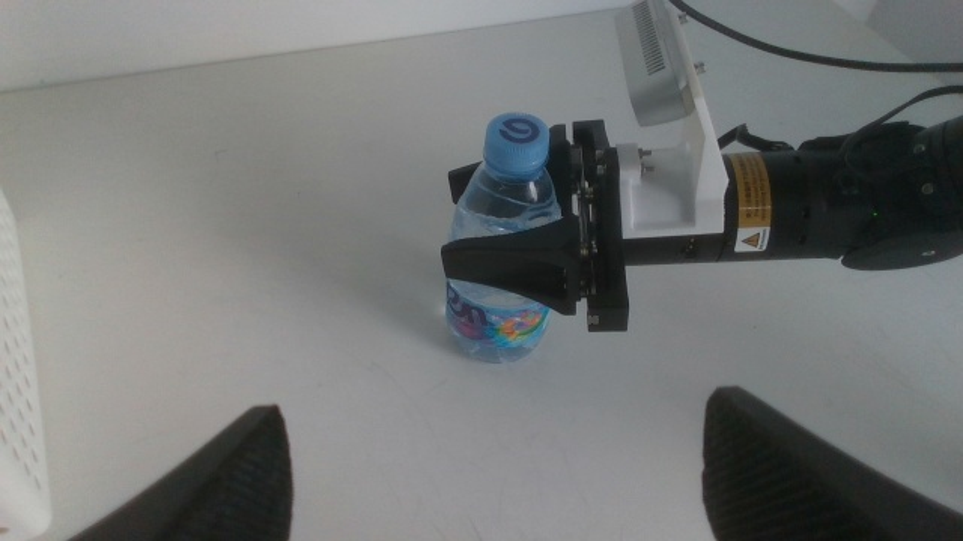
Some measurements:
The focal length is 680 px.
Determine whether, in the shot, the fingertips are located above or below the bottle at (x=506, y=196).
Below
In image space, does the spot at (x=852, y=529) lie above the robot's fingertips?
No
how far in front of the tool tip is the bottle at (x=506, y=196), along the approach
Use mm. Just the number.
219
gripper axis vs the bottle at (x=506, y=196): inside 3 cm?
Yes
